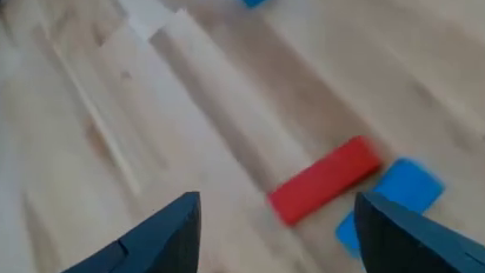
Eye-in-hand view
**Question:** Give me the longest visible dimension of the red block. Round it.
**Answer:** Roughly 8 cm at its longest.

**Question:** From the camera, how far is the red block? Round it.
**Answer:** It's 25 cm away.

